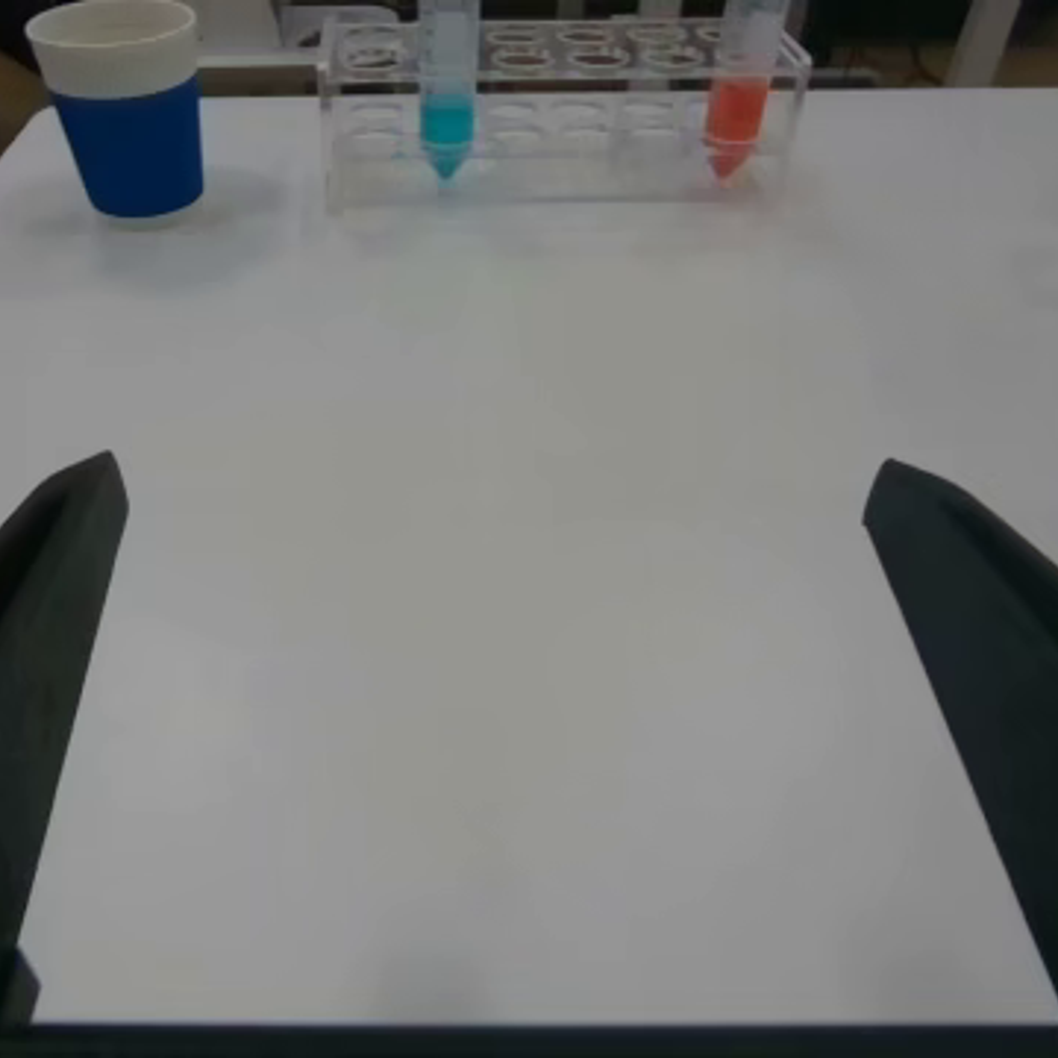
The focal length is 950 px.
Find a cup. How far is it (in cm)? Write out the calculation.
Location: (116, 45)
Edge pixels: (57, 114), (198, 108)
Size in pixels = √((198 - 57)² + (114 - 108)²) = 141 px
Real size ≈ 6.6 cm
Depth = focal length · real size / size in pixels = 950 · 6.6 / 141 = 44.5 cm
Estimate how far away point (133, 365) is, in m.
0.40
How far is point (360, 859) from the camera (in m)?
0.24
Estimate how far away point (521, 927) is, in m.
0.23
